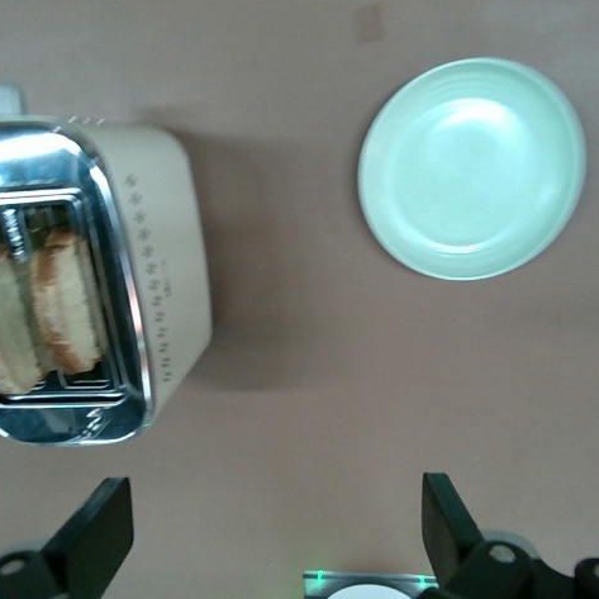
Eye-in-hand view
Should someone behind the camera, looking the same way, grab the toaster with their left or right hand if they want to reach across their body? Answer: Right.
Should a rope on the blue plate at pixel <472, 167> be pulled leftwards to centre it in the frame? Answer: Yes.
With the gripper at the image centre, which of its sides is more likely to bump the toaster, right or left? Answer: Left.
